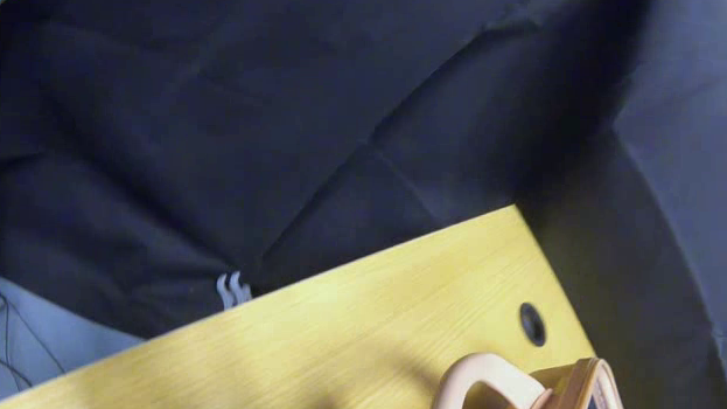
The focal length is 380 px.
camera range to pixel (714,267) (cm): 27.2
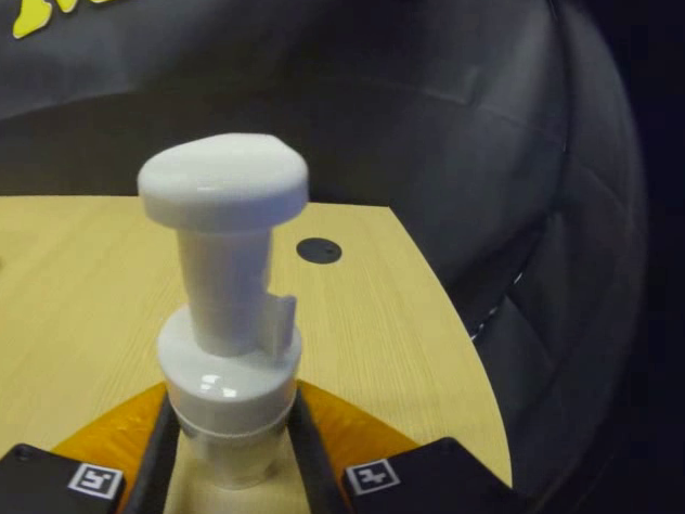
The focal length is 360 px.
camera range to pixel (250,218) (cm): 6.6
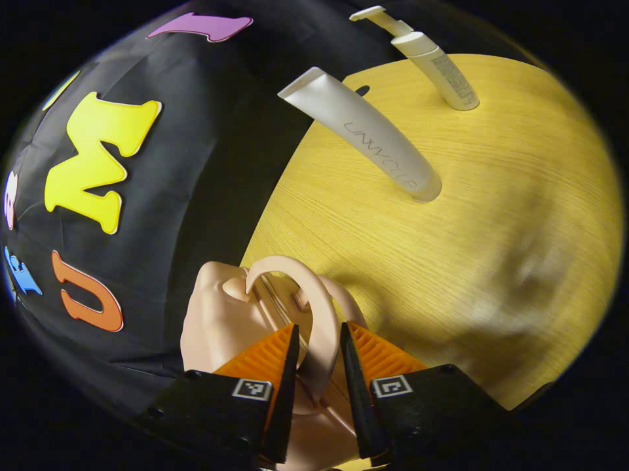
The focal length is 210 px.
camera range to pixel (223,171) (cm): 37.5
